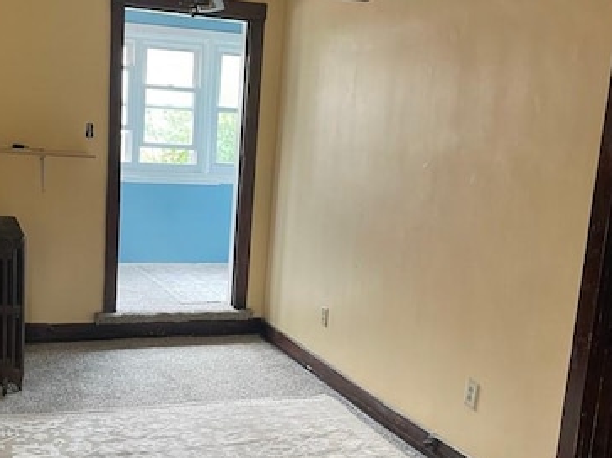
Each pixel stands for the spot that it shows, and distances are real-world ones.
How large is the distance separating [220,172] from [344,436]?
4466mm

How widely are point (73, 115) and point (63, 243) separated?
0.78 meters

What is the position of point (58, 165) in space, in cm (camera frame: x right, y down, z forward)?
(-148, -38, 448)

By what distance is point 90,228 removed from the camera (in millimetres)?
4624

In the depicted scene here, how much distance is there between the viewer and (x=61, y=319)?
4.64 m

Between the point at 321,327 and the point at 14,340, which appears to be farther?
the point at 321,327

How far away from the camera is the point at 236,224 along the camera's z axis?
5.08 meters

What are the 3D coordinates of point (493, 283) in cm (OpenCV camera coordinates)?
(72, 22, 304)

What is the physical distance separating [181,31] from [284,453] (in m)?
5.03

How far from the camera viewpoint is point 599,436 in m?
2.64

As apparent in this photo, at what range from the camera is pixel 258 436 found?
3.37 m

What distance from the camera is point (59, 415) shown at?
11.2ft

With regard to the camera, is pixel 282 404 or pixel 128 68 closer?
pixel 282 404

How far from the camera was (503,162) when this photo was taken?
300cm

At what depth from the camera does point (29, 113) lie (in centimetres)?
436

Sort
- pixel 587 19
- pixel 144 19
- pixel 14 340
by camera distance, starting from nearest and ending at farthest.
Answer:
1. pixel 587 19
2. pixel 14 340
3. pixel 144 19

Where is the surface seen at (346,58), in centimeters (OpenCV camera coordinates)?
(21, -91, 416)

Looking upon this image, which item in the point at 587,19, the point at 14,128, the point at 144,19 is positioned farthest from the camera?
the point at 144,19

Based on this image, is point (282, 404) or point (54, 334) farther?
point (54, 334)

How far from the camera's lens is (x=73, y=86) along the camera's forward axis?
4.45 meters

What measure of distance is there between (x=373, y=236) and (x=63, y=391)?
1750 mm

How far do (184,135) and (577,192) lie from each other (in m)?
5.26

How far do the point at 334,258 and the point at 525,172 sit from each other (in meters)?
1.55
